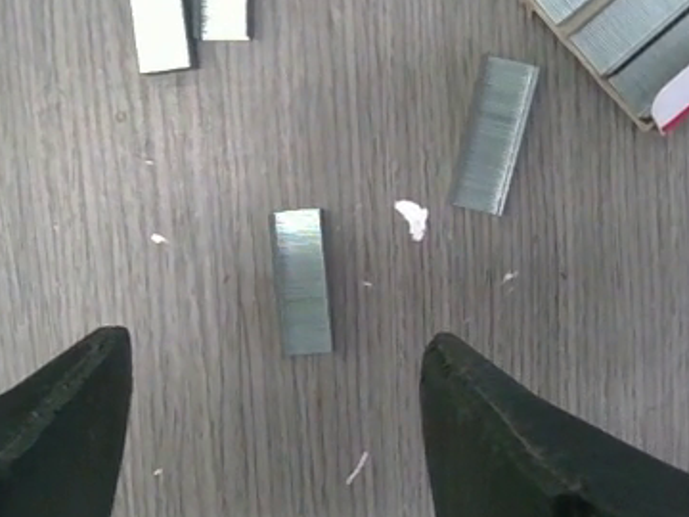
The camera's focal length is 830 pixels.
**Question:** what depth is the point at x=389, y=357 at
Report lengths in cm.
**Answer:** 20.8 cm

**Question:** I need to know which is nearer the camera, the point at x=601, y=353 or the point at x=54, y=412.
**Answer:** the point at x=54, y=412

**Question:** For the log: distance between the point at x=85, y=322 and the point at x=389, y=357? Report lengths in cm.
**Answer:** 7.8 cm

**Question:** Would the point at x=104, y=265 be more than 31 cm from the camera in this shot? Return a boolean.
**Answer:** false

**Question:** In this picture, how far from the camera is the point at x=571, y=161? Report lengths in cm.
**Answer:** 20.0 cm

